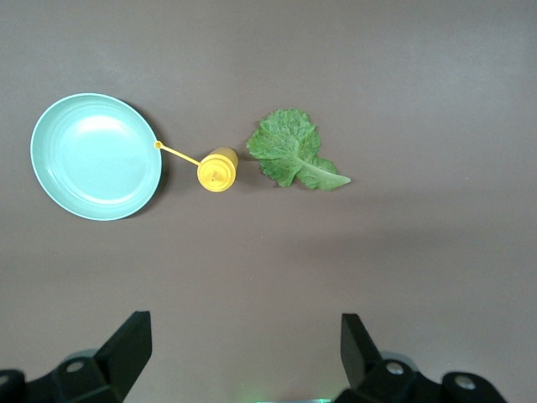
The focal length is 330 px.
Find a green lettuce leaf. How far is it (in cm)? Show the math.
Location: (286, 142)
Endpoints: (267, 117), (314, 188)
Size in pixels = sqrt((314 - 267)^2 + (188 - 117)^2) = 85 px
Physical size: about 13.9 cm
Depth = focal length * physical size / size in pixels = 330 * 13.9 / 85 = 54.0 cm
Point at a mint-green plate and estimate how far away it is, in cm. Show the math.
Location: (96, 159)
Endpoints: (48, 108), (143, 204)
Size in pixels = sqrt((143 - 48)^2 + (204 - 108)^2) = 135 px
Physical size: about 19.8 cm
Depth = focal length * physical size / size in pixels = 330 * 19.8 / 135 = 48.4 cm
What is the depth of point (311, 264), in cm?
59.4
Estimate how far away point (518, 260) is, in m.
0.62
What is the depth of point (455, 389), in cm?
9.3
